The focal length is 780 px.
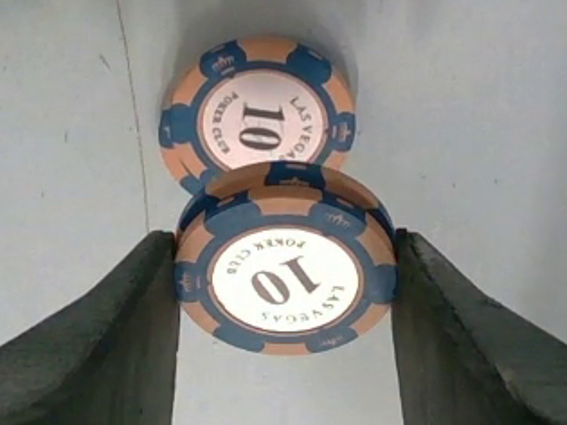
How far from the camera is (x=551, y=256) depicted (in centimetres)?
19.6

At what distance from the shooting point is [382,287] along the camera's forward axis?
0.136 meters

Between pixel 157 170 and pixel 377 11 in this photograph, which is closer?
pixel 377 11

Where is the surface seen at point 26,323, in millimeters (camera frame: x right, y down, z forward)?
(-69, 29, 211)

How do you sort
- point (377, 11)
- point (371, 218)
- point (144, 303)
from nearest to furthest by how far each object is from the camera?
point (144, 303) → point (371, 218) → point (377, 11)

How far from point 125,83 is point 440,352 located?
0.097 m

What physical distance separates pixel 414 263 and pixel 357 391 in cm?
11.3

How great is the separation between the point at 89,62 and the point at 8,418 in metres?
0.114

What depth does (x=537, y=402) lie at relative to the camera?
7.0 centimetres

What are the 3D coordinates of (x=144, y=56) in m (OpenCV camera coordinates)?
(-0.029, -0.033, 0.163)

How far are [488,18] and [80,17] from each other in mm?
84

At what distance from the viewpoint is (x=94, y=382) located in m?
0.081

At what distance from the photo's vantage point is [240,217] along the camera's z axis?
0.126 metres

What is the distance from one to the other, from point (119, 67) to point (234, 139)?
0.029 metres

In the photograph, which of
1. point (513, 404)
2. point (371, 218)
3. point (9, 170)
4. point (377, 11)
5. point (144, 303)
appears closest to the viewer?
point (513, 404)

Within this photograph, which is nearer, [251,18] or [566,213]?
[251,18]

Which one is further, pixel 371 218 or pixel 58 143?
pixel 58 143

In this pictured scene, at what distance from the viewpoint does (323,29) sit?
15.9 cm

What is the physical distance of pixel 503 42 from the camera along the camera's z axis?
6.31 inches

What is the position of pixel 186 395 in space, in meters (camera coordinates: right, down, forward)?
(-0.028, 0.053, 0.229)

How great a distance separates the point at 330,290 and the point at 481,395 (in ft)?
0.188

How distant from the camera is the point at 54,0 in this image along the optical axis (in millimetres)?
155

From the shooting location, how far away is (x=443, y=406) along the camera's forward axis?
0.099 metres
